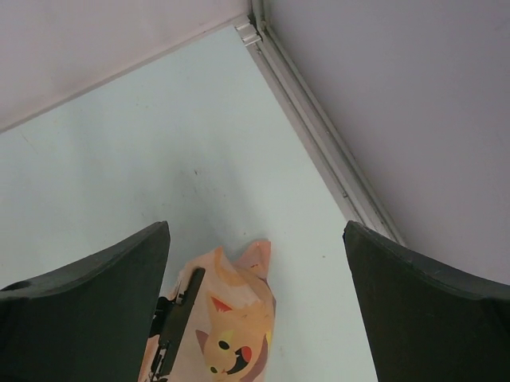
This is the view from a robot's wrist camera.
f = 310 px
fingertip plane to the black clip (inches): 0.4
end effector lateral offset to the black clip (inches; positive means right): -3.0
lateral move to align with the pink-beige litter bag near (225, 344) (inches; positive means right): -1.3
the pink-beige litter bag camera range (inches): 12.6
